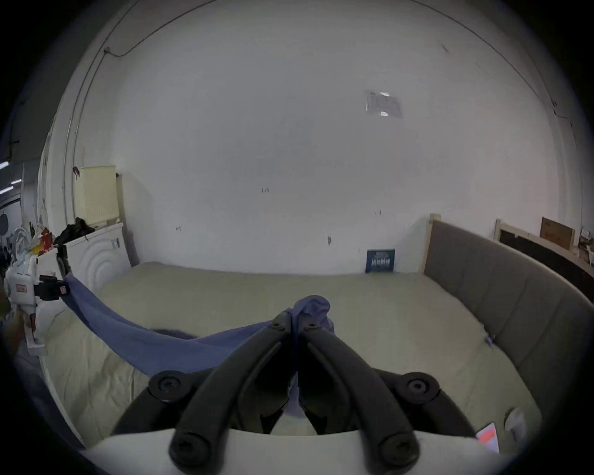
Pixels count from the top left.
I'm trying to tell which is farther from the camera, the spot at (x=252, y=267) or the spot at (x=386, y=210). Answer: The spot at (x=252, y=267).
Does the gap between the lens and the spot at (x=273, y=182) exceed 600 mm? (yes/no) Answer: Yes.
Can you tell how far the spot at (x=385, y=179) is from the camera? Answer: ~829 mm.
